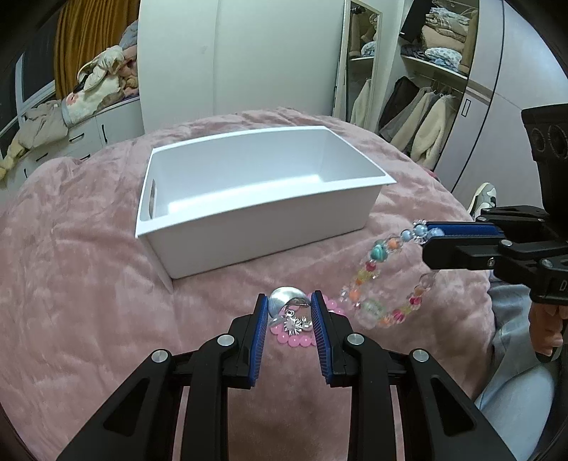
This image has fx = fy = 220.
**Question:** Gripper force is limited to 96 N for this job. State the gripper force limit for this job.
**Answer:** The gripper force limit is 96 N.

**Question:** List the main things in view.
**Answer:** white bin, beaded jewellery, pink bedding, two grippers, clothes, wardrobe, cabinets, curtain

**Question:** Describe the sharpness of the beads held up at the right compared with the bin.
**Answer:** beads blurred, bin sharper

**Question:** Determine whether the point at <206, 142> is located at a distance greater than 20 inches from the camera. (yes/no)
**Answer:** no

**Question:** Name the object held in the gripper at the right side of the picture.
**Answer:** a colourful beaded strand

